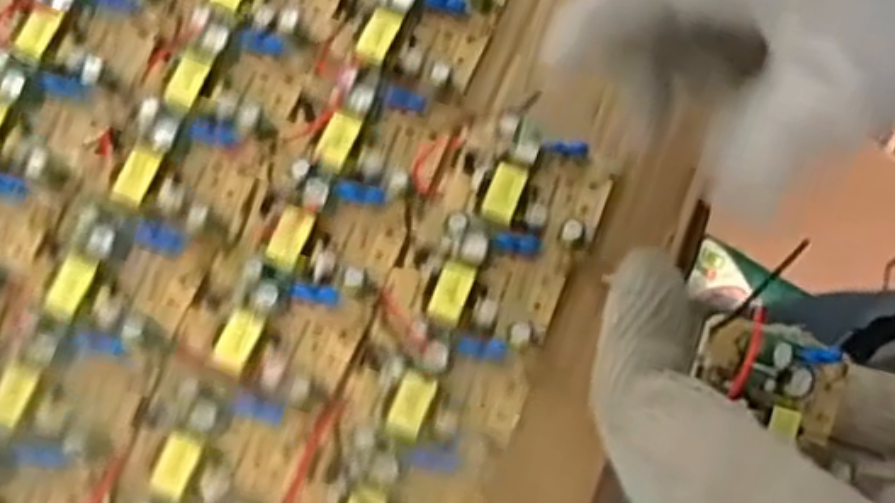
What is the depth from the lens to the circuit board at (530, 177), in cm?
34.9
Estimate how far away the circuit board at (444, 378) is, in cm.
32.7
